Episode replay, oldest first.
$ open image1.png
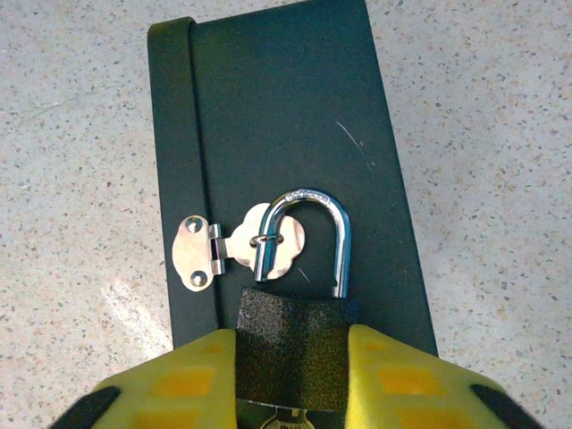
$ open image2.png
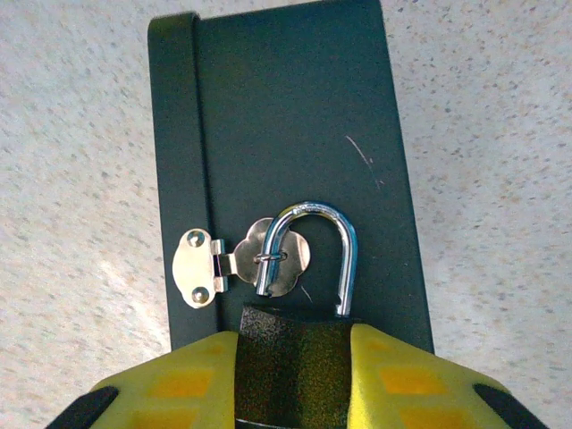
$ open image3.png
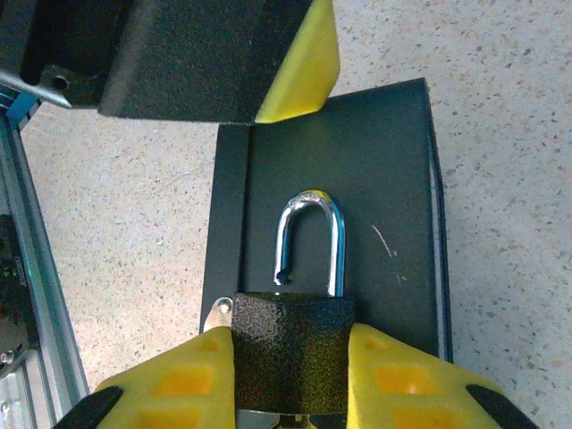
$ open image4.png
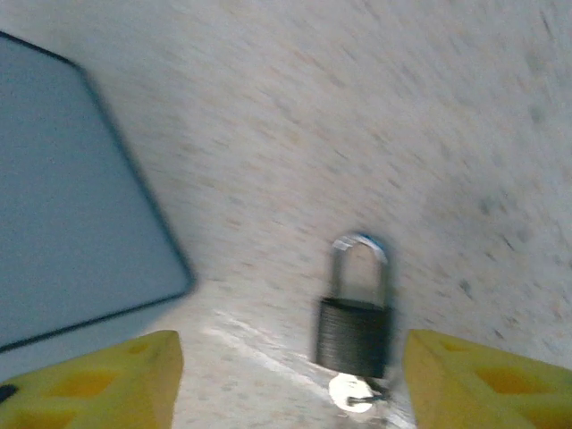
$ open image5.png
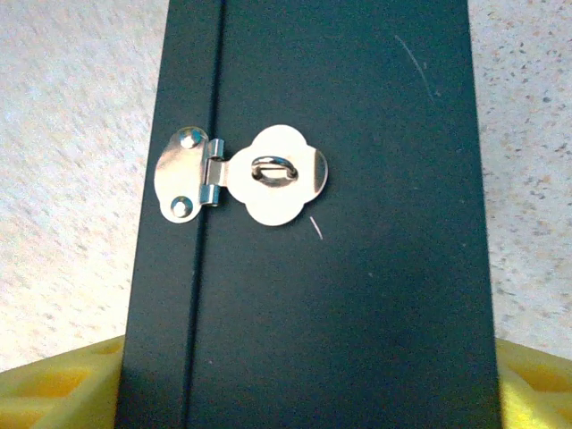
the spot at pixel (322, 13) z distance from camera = 0.089 metres
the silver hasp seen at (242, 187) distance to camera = 0.079 metres
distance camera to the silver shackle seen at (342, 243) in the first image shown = 0.105 metres
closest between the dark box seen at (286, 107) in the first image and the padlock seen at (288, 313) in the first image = the padlock
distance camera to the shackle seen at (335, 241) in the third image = 0.107 metres
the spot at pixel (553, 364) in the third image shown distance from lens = 0.173 metres
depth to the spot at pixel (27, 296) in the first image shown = 0.255 metres
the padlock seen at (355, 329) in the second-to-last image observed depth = 0.143 metres
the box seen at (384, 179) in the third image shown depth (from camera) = 0.111 metres
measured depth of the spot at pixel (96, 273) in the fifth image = 0.245 metres
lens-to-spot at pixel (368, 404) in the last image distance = 0.068 metres
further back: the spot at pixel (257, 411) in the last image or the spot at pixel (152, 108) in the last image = the spot at pixel (152, 108) in the last image
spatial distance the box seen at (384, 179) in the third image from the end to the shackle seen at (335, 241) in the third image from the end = 0.026 metres
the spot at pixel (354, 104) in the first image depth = 0.116 metres
